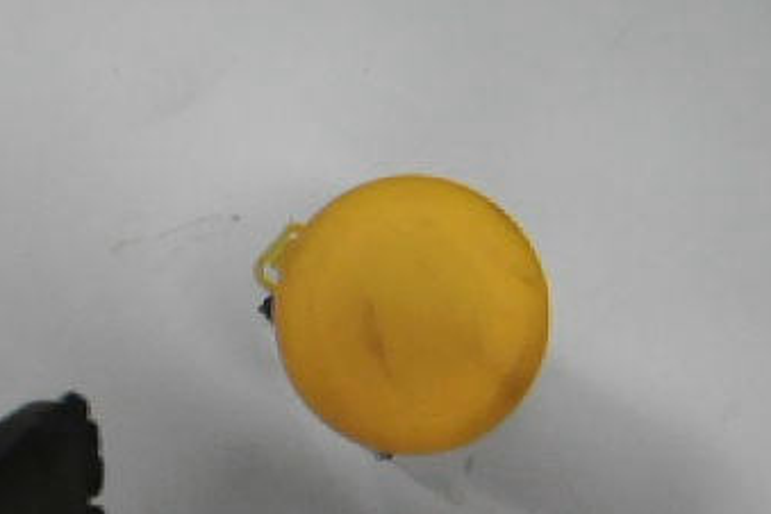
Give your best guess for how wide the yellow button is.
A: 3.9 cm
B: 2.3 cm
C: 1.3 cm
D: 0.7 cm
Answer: A
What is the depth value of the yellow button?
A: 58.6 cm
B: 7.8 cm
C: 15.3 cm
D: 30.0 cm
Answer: C
